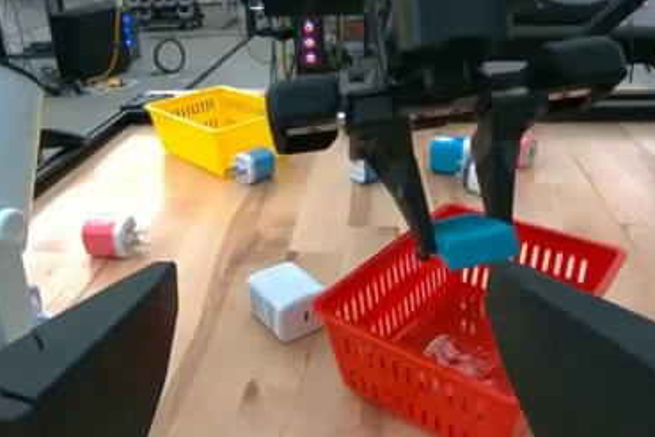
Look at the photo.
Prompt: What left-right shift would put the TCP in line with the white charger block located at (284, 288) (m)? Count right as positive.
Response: -0.010

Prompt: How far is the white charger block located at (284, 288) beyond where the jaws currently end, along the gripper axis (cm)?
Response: 22.1

